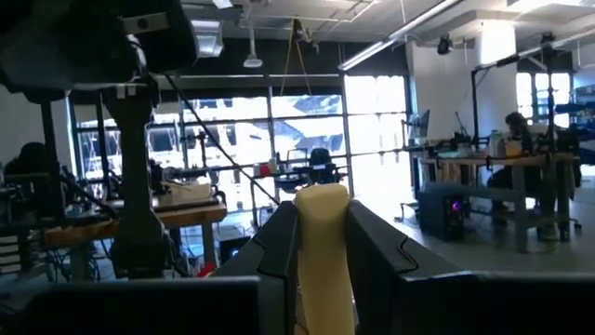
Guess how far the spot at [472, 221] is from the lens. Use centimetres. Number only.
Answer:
339.6
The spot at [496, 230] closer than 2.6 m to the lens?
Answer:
No
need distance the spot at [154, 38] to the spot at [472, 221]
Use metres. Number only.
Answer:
3.890
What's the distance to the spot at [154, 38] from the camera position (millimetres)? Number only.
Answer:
191
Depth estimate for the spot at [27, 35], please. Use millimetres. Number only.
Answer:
135
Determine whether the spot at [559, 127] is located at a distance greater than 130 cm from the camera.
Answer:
Yes
